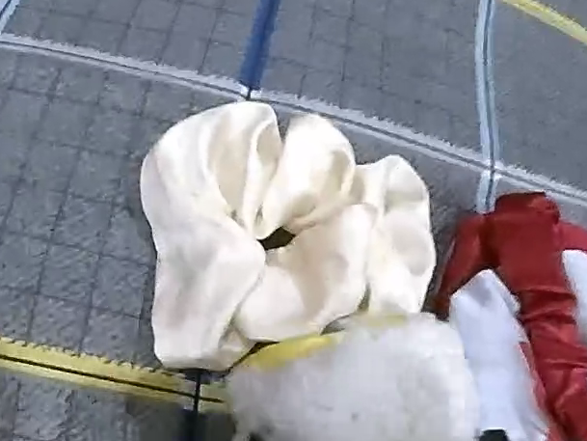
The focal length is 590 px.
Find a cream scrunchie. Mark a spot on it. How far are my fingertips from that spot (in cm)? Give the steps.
Where the fingertips would meet: at (376, 437), depth ~ 13.1 cm
Cream scrunchie: at (224, 181), depth ~ 15.8 cm
Forward = object depth - fingertip depth = 15.8 - 13.1 = 2.7 cm
Right of the fingertips ~ -4.2 cm
Down from the fingertips ~ -6.3 cm
Straight-line distance = sqrt(forward**2 + right**2 + down**2) = sqrt(2.7**2 + (-4.2)**2 + (-6.3)**2) = 8.0 cm
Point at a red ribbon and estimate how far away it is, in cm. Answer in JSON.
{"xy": [519, 242], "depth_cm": 19.9}
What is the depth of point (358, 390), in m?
0.118
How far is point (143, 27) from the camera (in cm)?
19.6
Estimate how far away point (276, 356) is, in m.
0.124
